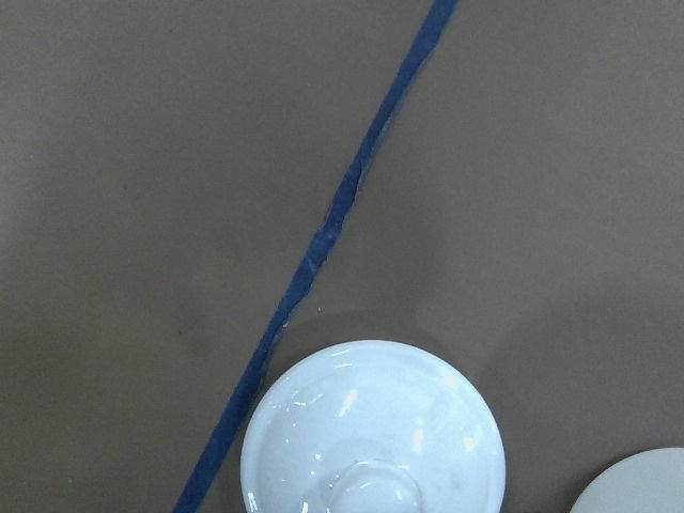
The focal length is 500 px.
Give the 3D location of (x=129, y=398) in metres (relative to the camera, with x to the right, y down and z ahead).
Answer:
(-0.092, 0.060, 0.215)

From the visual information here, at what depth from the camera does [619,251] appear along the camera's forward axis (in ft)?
0.69

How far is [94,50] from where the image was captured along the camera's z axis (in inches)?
8.28

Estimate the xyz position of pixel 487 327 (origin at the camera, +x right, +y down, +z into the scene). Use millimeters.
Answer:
(62, 29, 211)

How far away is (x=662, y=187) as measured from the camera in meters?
0.21

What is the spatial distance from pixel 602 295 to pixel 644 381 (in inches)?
1.61

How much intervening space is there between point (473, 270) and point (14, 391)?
206 mm

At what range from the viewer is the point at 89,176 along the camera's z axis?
0.21 m

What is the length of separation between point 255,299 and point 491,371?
10.5cm

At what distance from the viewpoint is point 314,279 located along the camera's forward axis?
21.2 cm

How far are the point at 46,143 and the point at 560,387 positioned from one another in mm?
243

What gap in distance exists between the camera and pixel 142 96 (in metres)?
0.21

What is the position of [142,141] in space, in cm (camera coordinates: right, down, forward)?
(-8.5, -5.0, 21.1)

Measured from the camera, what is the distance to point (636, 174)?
0.21 m

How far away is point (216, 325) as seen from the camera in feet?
0.70

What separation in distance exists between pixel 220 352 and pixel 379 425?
0.07m

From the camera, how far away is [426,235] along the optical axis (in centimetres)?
21.0

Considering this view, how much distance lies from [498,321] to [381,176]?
7.9 centimetres
